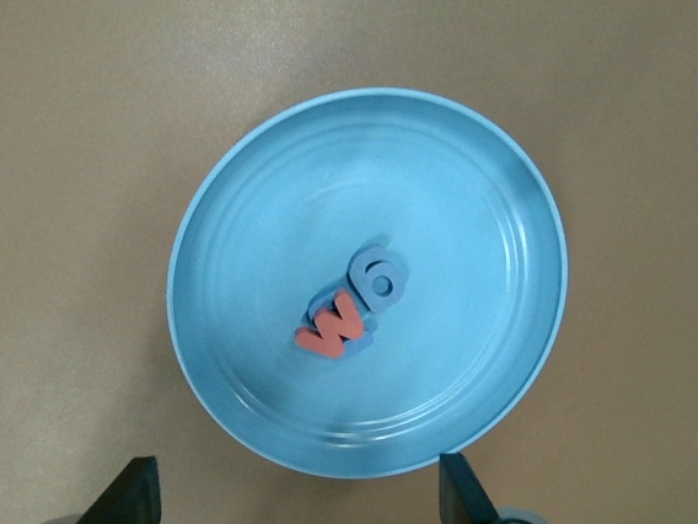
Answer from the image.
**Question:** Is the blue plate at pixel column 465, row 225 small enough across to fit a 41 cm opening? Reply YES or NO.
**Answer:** YES

